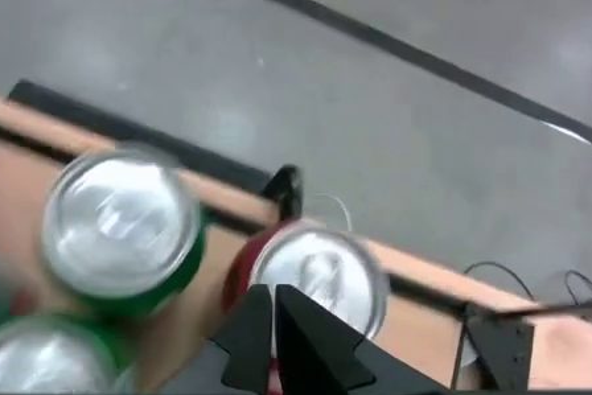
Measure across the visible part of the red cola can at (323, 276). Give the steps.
True size ≈ 6.0 cm
Endpoints: (234, 260), (389, 289)
Apparent size = √((389 - 234)² + (289 - 260)²) = 158 px
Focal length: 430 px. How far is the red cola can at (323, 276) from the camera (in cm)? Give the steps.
Distance from the camera = focal length × true size / apparent size = 430 × 6.0 / 158 = 16.3 cm
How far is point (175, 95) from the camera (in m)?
1.287
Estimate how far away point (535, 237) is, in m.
1.374
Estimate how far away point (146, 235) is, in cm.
15.2
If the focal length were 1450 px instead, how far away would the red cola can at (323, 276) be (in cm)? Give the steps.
Distance from the camera = focal length × true size / apparent size = 1450 × 6.0 / 158 = 55.1 cm
